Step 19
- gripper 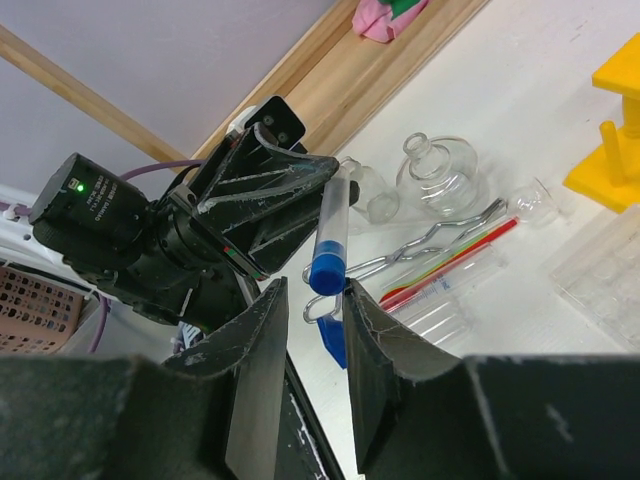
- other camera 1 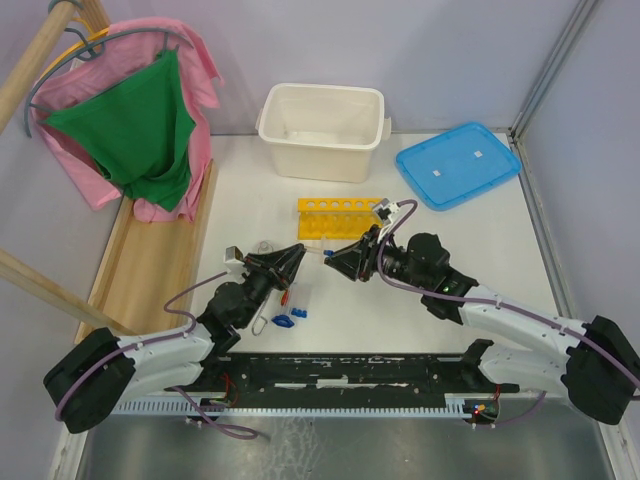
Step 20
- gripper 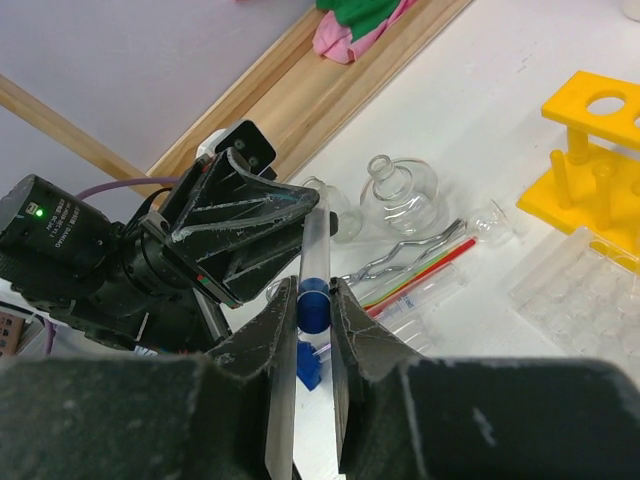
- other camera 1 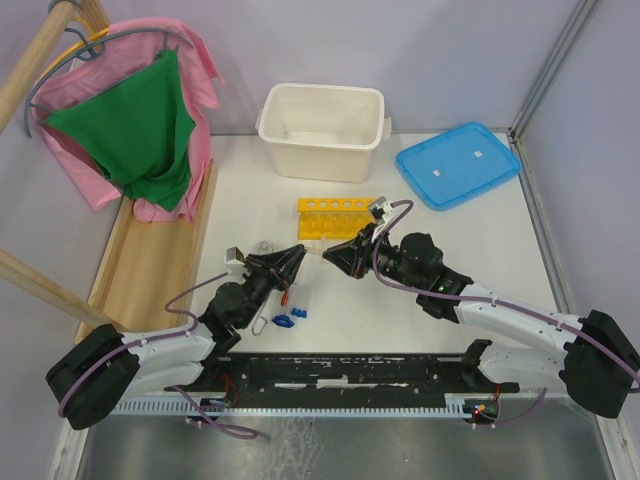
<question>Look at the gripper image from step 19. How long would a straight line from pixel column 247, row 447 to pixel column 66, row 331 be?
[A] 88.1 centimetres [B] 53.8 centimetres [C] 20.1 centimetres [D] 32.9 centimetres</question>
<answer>[A] 88.1 centimetres</answer>
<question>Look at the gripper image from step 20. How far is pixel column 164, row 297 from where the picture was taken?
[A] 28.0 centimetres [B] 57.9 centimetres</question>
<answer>[A] 28.0 centimetres</answer>
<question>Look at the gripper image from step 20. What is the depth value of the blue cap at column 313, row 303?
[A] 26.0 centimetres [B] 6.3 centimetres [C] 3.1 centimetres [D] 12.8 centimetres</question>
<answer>[D] 12.8 centimetres</answer>
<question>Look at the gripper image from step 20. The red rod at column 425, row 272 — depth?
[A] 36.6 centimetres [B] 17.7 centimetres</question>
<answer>[A] 36.6 centimetres</answer>
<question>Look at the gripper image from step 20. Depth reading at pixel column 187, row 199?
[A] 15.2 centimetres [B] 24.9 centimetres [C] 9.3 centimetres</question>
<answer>[B] 24.9 centimetres</answer>
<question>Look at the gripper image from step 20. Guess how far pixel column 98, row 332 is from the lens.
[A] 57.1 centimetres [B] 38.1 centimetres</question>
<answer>[B] 38.1 centimetres</answer>
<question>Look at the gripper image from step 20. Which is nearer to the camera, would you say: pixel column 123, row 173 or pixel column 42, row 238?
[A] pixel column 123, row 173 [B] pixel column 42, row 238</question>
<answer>[B] pixel column 42, row 238</answer>
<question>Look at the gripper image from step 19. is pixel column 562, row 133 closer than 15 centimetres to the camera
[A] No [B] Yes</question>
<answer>[A] No</answer>
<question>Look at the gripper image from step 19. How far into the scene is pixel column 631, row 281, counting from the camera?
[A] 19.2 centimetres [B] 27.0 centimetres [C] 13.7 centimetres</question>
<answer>[B] 27.0 centimetres</answer>
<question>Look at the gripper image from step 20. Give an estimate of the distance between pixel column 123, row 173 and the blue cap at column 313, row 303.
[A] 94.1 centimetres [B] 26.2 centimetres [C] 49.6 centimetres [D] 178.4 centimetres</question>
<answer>[C] 49.6 centimetres</answer>
